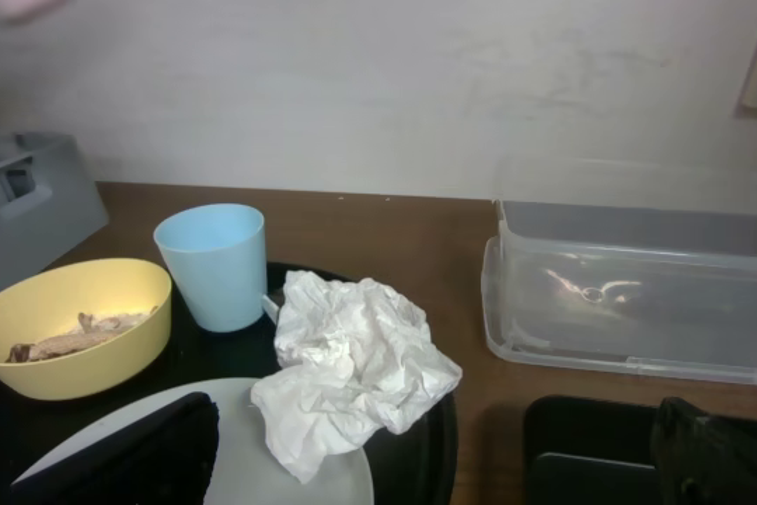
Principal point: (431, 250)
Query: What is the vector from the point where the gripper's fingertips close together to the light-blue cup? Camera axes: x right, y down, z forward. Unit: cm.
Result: [-18.3, -4.6, 27.8]
